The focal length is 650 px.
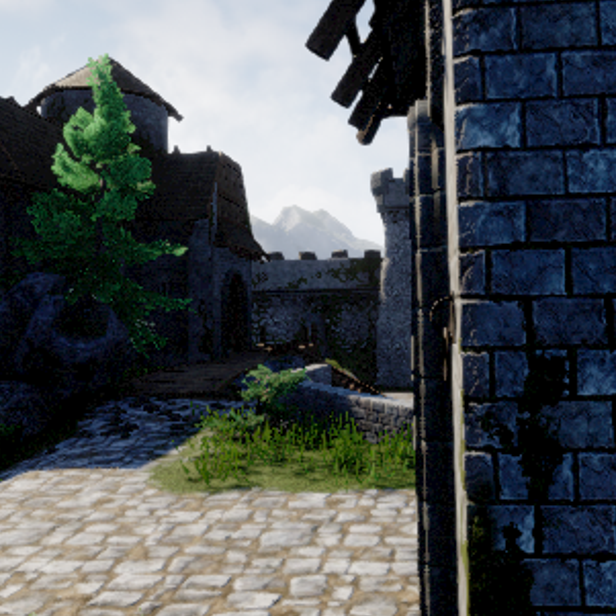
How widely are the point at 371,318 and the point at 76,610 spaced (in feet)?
165

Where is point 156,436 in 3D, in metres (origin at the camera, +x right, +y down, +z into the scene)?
(-2.64, 2.26, 12.27)

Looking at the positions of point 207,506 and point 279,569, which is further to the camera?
point 207,506

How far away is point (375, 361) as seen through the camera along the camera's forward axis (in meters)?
55.3

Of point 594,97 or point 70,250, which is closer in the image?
point 594,97

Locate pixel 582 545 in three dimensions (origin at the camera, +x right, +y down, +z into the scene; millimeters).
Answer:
(996, 850, 2341)

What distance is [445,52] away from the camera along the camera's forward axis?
121 inches

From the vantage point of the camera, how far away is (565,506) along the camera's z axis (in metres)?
2.35

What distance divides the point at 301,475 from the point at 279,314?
47.8 m

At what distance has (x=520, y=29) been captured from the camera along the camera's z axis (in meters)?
2.35

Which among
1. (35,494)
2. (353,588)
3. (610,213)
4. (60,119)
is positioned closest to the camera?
(610,213)

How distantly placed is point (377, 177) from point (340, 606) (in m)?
48.1

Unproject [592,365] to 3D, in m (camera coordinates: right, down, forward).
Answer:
(1.05, 0.21, 2.32)

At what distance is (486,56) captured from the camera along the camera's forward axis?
93.5 inches

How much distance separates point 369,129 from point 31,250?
13.3 meters

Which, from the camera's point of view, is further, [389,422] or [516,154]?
[389,422]

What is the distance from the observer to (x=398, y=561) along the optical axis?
5.93 metres

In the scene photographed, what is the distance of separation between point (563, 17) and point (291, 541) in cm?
555

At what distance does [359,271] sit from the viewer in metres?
54.9

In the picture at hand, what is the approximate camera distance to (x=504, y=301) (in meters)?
2.38

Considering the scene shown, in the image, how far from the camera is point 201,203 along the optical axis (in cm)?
2775

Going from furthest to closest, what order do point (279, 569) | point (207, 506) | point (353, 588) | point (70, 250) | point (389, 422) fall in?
1. point (70, 250)
2. point (389, 422)
3. point (207, 506)
4. point (279, 569)
5. point (353, 588)

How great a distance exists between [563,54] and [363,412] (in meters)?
9.61
